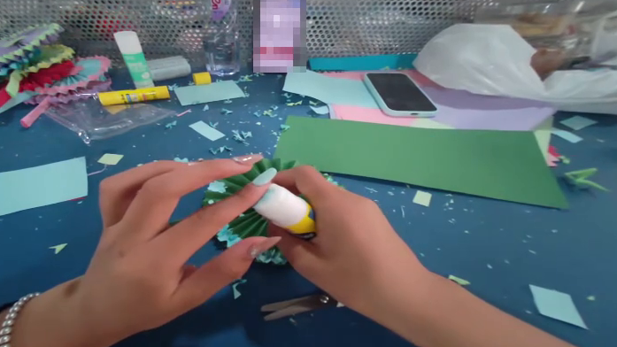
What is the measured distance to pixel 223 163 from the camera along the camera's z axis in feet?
0.419

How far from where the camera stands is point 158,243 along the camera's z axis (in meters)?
0.118

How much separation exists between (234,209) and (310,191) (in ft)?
0.168

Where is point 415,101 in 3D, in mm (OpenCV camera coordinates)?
(158, -148, 453)

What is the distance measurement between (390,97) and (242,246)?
41.2 cm

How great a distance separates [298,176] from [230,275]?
80mm

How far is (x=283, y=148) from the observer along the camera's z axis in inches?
13.61

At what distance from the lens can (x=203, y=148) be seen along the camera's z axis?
12.75 inches

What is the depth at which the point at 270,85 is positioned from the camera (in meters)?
0.459

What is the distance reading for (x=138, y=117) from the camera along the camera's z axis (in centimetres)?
33.8

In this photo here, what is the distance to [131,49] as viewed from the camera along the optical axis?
0.330m

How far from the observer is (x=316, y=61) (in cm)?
53.0

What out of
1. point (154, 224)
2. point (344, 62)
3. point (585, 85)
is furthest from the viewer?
point (344, 62)

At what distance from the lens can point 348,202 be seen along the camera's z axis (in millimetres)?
169

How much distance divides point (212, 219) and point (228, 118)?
0.287 m

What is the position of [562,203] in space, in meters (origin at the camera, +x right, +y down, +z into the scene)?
(0.253, 0.037, 0.352)

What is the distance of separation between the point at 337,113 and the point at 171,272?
0.357 m

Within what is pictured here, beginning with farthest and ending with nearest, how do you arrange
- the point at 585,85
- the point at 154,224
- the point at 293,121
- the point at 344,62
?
1. the point at 344,62
2. the point at 585,85
3. the point at 293,121
4. the point at 154,224

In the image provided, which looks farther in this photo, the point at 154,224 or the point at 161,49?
the point at 161,49

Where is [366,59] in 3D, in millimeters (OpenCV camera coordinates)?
(112, -300, 555)

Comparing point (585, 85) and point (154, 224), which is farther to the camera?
point (585, 85)

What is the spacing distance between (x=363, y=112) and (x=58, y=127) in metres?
0.432
